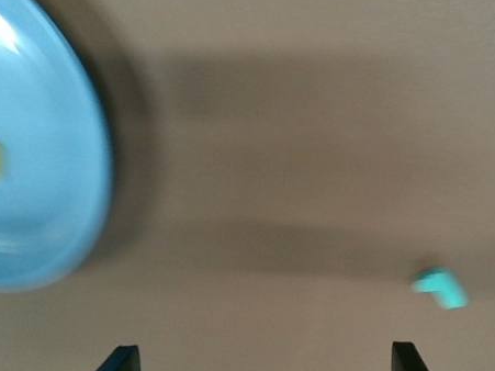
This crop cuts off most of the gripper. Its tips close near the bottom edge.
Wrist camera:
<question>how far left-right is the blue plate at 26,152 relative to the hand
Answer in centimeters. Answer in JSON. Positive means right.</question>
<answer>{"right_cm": -14.8}</answer>
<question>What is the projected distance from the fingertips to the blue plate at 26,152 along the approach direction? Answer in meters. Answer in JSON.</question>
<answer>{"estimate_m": 0.092}</answer>
